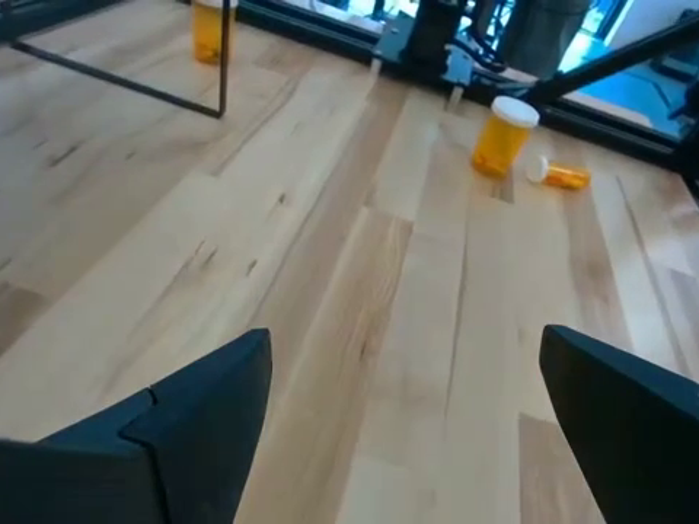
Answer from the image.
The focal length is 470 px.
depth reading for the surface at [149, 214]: 12.5 in.
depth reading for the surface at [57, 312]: 9.8 in.
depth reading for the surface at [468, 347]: 11.7 in.
